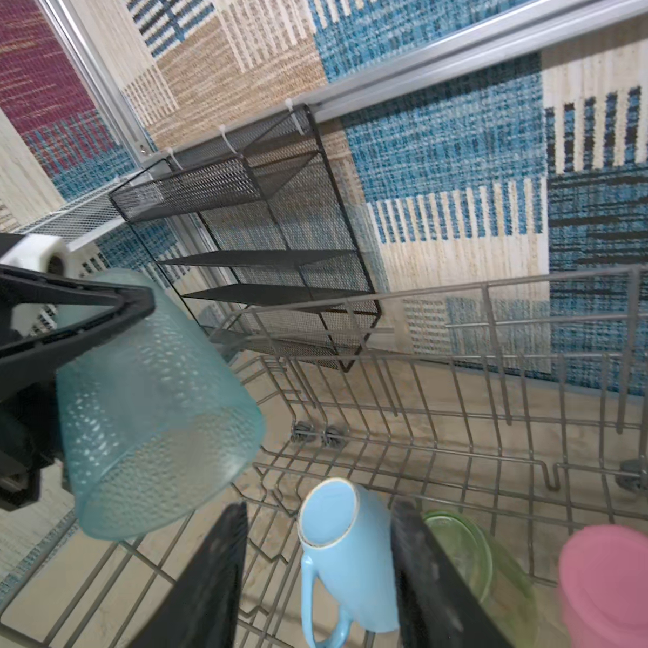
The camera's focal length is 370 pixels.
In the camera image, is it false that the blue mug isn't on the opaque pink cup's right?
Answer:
No
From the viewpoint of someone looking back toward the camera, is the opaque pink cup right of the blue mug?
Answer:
No
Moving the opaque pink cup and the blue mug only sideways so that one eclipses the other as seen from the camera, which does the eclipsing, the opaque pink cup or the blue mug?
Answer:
The opaque pink cup
